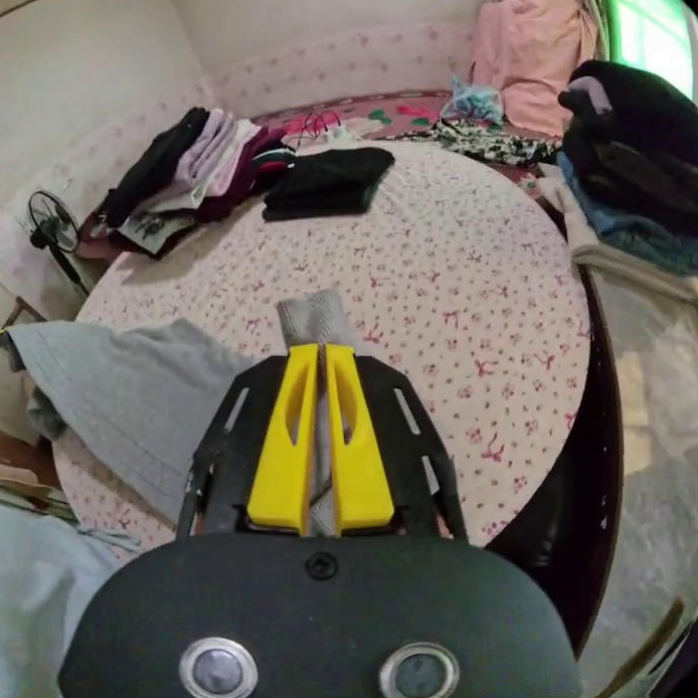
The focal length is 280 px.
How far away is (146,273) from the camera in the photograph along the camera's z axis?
67.2cm

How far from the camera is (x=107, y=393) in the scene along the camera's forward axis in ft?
1.379

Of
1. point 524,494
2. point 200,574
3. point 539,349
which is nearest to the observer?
point 200,574

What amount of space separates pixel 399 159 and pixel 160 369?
0.866m

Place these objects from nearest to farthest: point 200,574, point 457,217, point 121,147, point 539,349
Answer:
point 200,574, point 539,349, point 457,217, point 121,147

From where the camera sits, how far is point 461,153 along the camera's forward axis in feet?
2.752

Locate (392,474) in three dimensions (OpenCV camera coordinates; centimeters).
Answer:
(1.2, 3.3, 7.0)

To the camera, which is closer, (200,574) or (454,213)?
(200,574)

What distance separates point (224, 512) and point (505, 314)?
453 millimetres

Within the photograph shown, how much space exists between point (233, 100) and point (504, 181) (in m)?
3.138

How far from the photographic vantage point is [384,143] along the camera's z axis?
85.3 centimetres

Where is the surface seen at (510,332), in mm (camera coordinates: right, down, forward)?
(243, -24, 387)

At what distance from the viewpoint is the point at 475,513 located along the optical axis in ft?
0.889

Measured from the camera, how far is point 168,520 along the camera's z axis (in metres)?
0.306

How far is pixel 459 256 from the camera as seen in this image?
0.486 metres

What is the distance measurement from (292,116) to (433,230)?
225.0 centimetres

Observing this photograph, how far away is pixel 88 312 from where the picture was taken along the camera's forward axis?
65.4cm

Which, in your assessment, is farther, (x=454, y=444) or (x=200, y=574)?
(x=454, y=444)

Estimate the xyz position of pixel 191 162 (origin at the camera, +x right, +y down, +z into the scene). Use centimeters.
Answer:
(-38.3, -47.2, 54.1)

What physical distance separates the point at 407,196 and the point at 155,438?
0.734m

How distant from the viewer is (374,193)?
2.130 ft

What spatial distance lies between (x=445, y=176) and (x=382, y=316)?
51.1 cm

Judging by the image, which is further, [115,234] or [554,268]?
[115,234]
